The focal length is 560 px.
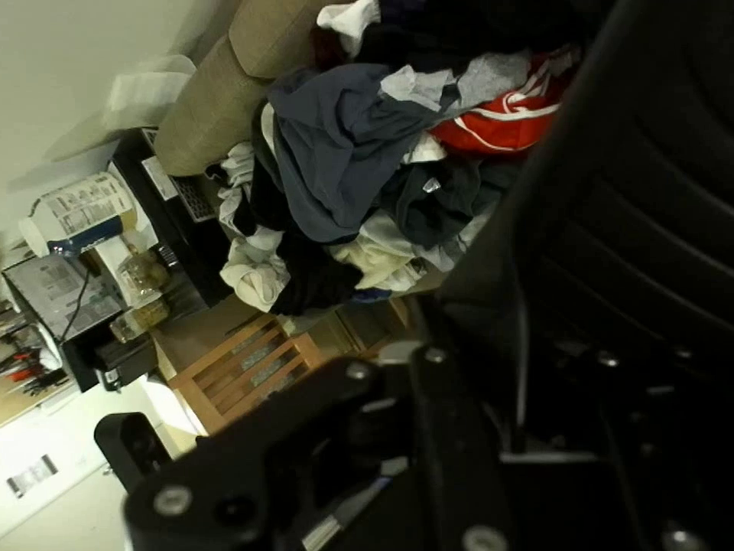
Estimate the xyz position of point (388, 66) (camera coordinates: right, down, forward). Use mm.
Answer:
(33, -332, 894)

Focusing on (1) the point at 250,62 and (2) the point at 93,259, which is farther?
(2) the point at 93,259

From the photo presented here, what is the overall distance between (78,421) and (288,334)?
423.3cm

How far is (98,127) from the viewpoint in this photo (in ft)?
5.735

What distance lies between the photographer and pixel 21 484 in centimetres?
502.9

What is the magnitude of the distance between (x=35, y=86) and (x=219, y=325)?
48.34 inches

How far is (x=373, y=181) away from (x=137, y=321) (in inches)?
58.28

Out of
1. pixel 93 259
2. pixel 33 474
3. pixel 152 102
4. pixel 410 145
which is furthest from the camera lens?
pixel 33 474

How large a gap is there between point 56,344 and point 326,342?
1.230 m

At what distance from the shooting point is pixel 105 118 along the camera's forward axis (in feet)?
5.612

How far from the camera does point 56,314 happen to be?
255.5 cm

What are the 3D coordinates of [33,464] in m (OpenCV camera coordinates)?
(-3.078, 1.740, 5.072)

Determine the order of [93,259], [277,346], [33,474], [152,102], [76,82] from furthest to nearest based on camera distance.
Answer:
1. [33,474]
2. [93,259]
3. [277,346]
4. [152,102]
5. [76,82]

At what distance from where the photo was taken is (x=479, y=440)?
0.093m

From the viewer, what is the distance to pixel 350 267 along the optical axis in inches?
61.71

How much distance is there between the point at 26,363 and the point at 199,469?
5254 mm

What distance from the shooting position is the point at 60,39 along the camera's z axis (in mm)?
1164

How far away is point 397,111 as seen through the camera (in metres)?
0.886

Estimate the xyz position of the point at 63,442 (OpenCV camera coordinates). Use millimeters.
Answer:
(-2870, 1579, 5202)

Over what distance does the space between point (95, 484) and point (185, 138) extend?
5.014 metres

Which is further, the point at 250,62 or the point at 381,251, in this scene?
the point at 381,251

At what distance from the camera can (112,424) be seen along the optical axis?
41.6cm

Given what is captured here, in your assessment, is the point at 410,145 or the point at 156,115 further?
the point at 156,115
